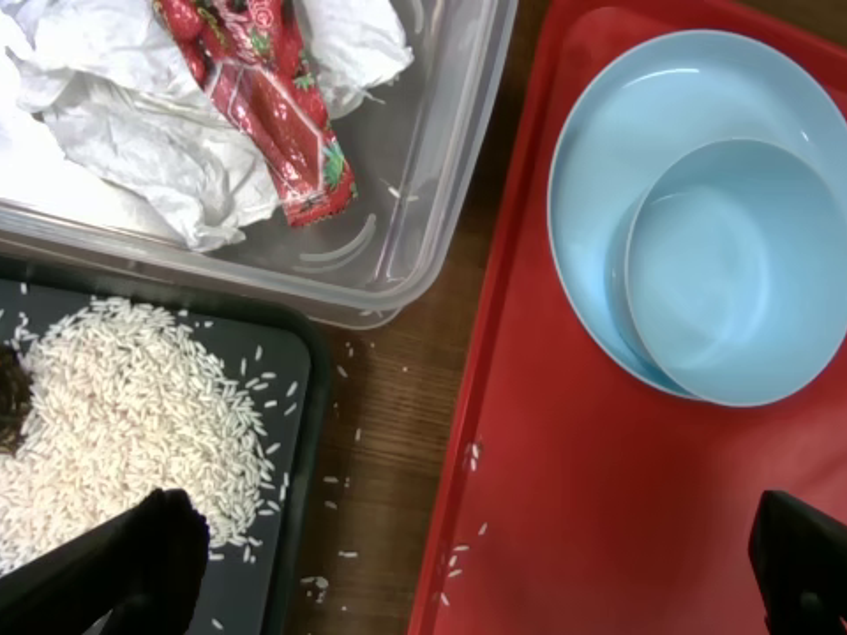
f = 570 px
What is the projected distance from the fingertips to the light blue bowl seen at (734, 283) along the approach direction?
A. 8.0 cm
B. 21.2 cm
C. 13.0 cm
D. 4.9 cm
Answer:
B
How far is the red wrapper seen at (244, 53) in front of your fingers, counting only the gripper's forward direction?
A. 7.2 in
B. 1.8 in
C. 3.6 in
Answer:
A
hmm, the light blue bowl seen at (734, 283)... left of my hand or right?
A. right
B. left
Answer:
A
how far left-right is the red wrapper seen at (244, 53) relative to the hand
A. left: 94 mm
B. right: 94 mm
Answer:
A
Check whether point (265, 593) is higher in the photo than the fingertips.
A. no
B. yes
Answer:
A
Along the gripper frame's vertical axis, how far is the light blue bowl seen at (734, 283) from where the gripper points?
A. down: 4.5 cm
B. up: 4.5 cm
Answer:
A
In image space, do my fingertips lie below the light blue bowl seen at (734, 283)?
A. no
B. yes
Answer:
B
